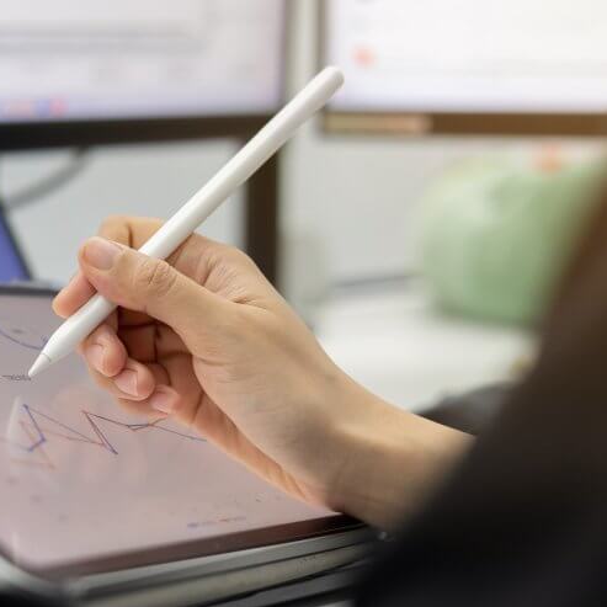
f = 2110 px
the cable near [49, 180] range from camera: 55.2in
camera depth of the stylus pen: 35.1in
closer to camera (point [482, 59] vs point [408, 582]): point [408, 582]
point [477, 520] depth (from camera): 23.3in
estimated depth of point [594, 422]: 22.8in
